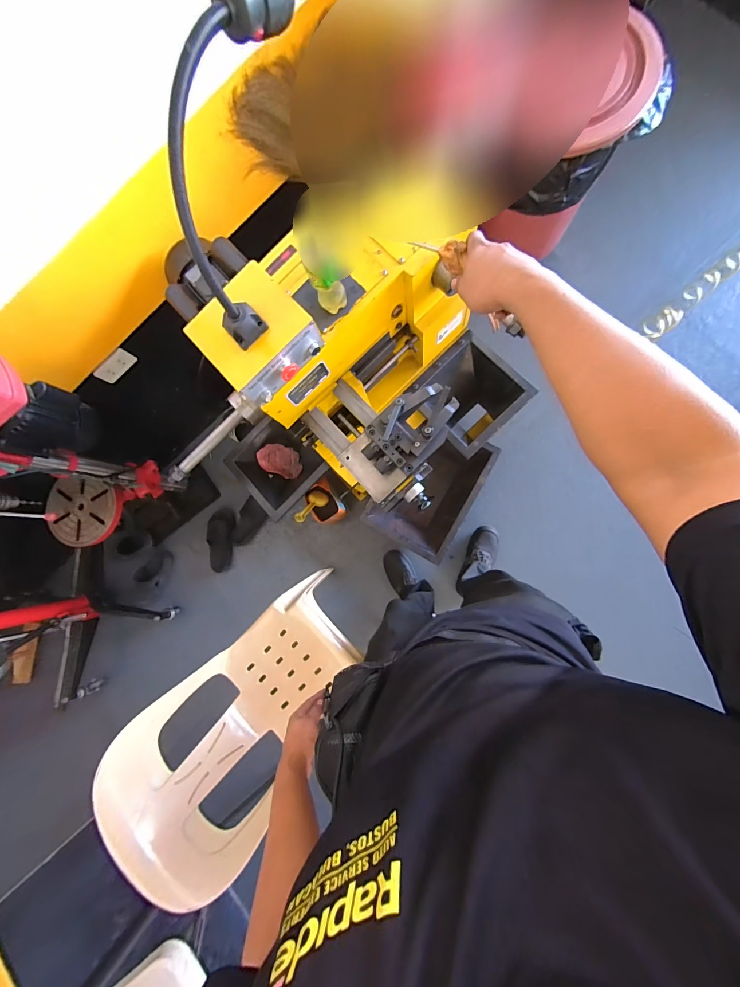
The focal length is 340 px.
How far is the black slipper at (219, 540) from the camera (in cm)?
152.4
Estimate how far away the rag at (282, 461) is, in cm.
120.0
